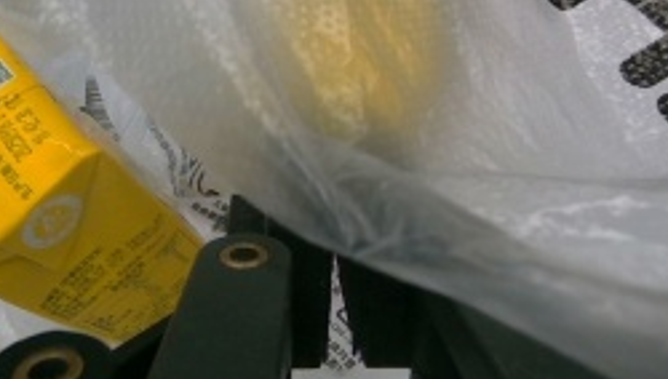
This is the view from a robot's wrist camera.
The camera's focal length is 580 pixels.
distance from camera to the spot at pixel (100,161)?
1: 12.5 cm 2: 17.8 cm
1
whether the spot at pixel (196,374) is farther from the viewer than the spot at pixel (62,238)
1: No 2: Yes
1
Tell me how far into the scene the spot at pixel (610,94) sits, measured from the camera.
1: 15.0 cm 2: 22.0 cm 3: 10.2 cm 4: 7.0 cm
2
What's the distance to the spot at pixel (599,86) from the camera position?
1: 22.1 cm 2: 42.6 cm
1
